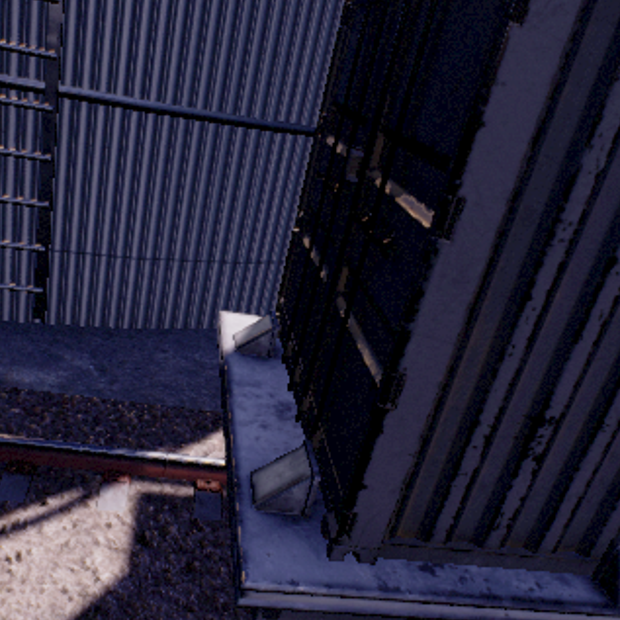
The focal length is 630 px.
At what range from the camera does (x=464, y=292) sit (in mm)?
2376

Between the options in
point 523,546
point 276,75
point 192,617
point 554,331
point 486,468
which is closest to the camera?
point 554,331

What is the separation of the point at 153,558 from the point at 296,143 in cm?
555

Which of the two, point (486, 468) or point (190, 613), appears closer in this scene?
point (486, 468)

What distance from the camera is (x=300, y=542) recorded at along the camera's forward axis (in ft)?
9.43

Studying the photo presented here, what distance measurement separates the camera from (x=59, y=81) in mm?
6640

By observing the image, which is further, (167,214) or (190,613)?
(167,214)

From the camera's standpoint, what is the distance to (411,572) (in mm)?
2884

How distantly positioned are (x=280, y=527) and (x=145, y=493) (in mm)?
2475

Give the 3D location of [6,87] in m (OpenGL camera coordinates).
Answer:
(-3.22, 2.34, -6.48)

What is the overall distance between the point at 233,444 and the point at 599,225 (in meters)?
2.11

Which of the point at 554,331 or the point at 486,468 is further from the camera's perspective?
the point at 486,468

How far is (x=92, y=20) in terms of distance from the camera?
6.52 m

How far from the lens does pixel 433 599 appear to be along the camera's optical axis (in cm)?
277

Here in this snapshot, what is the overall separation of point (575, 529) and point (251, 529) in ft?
5.15

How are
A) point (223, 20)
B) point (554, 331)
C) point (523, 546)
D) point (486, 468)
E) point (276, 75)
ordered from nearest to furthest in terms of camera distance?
point (554, 331) < point (486, 468) < point (523, 546) < point (223, 20) < point (276, 75)

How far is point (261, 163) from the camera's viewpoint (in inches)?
315

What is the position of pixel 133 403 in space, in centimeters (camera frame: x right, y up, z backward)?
(-187, -100, -640)

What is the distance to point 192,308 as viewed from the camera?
841cm

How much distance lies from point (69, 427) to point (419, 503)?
3.87 metres

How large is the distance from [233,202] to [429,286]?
6.02m

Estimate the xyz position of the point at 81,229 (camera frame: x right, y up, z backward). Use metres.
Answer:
(-2.76, 0.94, -7.34)

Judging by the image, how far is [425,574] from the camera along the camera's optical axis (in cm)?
289
